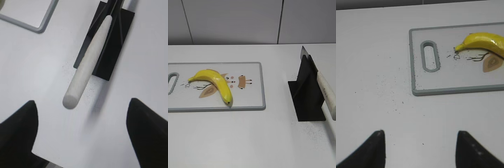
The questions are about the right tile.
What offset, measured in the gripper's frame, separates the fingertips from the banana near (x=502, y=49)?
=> Right: 7.1 inches, up: 0.3 inches and forward: 13.5 inches.
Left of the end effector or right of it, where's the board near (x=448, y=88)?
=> Right.
